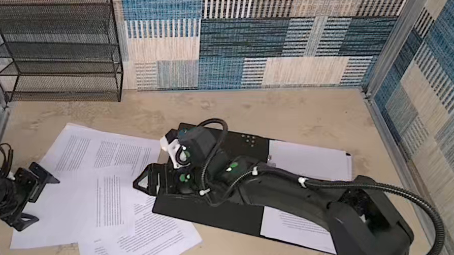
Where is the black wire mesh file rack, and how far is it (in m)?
(42, 42), 1.123 m
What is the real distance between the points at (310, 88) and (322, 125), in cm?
17.6
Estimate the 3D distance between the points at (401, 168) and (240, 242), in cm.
55.2
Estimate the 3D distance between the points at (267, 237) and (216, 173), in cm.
29.7
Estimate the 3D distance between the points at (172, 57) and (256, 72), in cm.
27.5
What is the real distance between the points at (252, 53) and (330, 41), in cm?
22.8
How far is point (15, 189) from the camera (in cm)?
77.8
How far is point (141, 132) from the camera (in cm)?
113.4
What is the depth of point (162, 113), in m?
1.177
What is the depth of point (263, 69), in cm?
121.8
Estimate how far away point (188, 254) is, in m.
0.897
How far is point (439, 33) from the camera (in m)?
0.952
